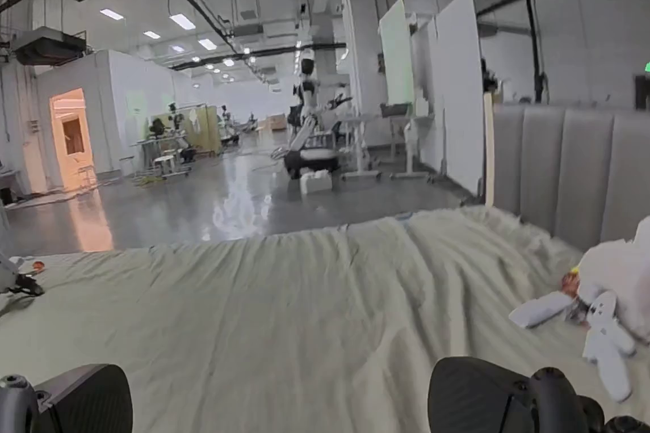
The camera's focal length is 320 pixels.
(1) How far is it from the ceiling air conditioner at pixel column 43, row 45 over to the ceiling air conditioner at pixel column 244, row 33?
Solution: 437.5 cm
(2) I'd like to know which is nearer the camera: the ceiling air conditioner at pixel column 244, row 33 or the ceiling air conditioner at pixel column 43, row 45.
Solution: The ceiling air conditioner at pixel column 43, row 45
